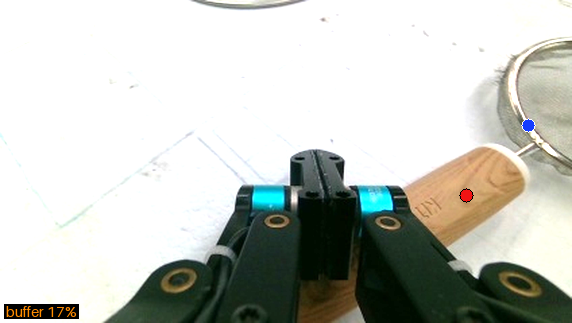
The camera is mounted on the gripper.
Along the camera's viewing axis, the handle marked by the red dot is 3.6 inches out.
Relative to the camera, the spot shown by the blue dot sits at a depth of 4.5 inches.
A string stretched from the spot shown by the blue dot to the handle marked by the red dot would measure 2.0 inches.
